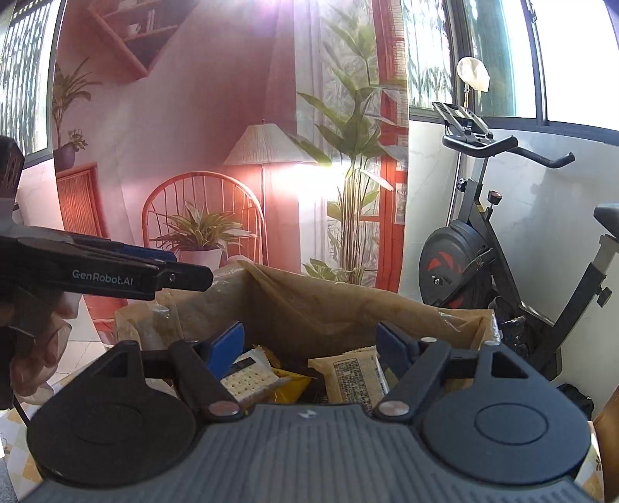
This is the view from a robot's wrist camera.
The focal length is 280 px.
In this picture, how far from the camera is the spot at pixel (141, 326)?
0.229m
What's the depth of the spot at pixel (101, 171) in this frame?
0.710m
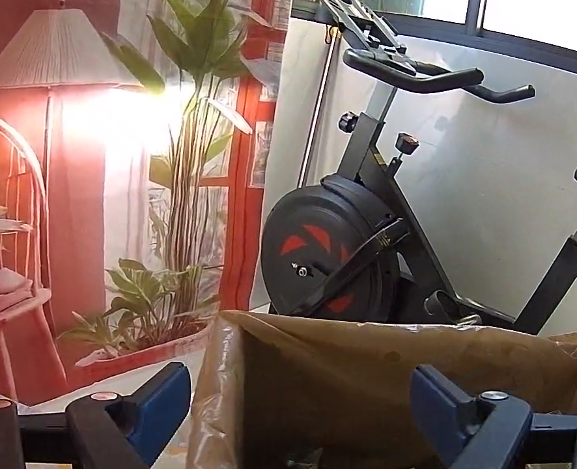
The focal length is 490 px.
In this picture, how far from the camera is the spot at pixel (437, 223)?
1.391m
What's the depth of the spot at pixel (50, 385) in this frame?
0.822m
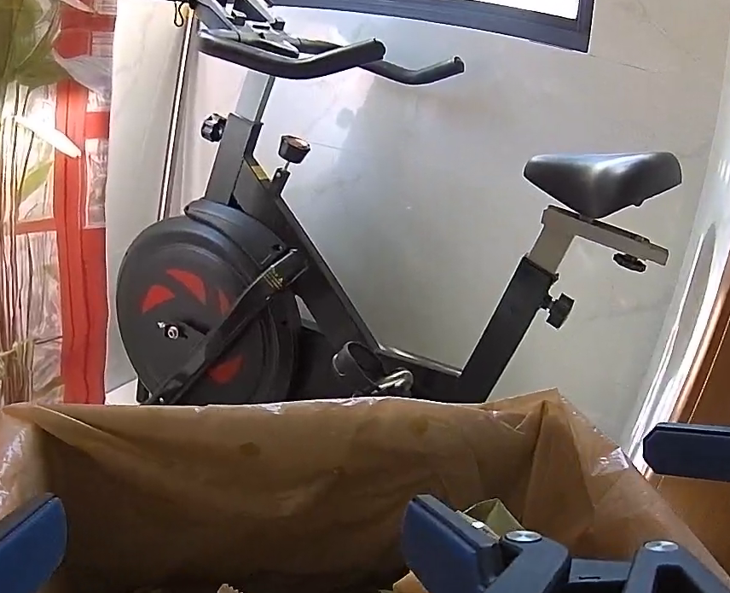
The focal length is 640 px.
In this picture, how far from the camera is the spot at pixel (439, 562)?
0.120m
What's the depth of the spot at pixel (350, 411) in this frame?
0.319m
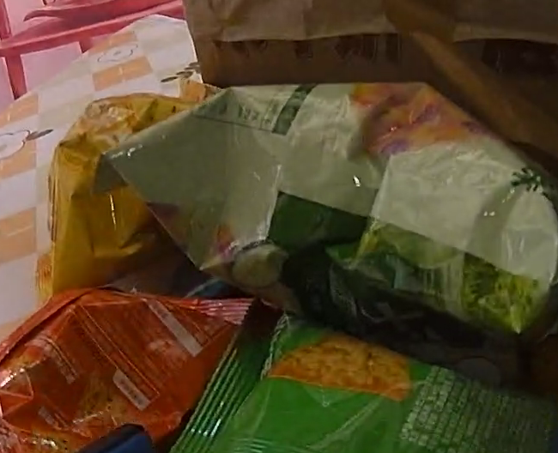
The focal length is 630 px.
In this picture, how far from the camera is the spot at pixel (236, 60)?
0.310m
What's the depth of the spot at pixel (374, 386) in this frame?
0.154m
